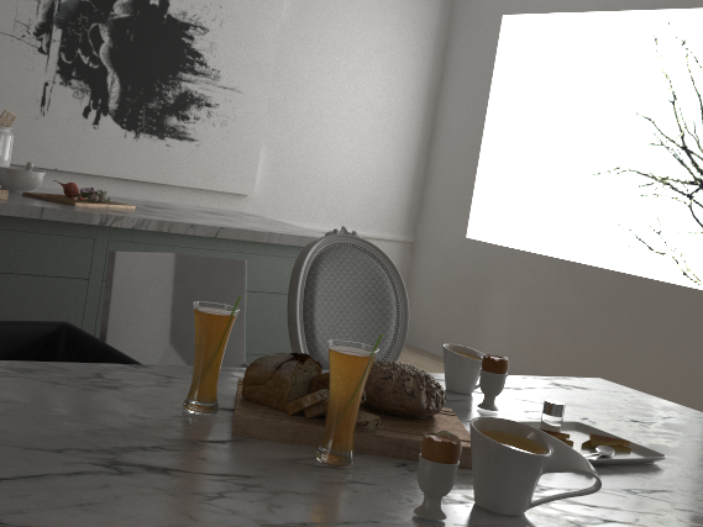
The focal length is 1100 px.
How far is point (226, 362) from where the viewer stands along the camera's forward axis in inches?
96.8

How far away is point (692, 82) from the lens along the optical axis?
18.0 ft

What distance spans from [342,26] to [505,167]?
1225 millimetres

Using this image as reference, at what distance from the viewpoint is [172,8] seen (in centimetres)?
538

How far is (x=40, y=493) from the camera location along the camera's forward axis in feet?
3.96

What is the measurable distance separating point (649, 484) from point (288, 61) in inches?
176

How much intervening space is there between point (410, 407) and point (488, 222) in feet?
15.1

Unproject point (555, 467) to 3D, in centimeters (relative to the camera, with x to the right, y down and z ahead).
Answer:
(26, 26, 142)

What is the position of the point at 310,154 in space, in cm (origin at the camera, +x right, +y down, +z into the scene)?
(-23, -60, 603)

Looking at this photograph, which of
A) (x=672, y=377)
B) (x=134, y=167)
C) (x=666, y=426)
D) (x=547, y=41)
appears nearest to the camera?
(x=666, y=426)

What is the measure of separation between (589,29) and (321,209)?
1.80m

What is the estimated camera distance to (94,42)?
5189 millimetres

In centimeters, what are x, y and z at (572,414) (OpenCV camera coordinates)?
(43, 29, 214)

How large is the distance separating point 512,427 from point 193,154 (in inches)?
169

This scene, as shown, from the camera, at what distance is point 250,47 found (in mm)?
5665

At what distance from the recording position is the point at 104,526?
1.14 meters

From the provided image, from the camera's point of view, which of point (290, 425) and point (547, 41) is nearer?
point (290, 425)

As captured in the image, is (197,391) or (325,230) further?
(325,230)

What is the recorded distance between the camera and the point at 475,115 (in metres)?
6.18

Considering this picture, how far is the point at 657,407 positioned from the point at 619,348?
2930 mm

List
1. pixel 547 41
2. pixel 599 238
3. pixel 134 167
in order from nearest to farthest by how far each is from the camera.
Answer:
1. pixel 134 167
2. pixel 599 238
3. pixel 547 41

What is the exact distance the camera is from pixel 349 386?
1486mm

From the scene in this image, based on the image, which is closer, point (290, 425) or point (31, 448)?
point (31, 448)
